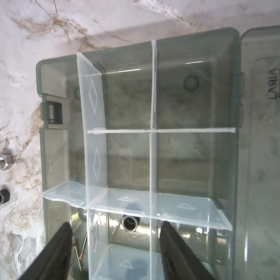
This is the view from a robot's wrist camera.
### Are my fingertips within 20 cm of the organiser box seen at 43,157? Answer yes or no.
yes

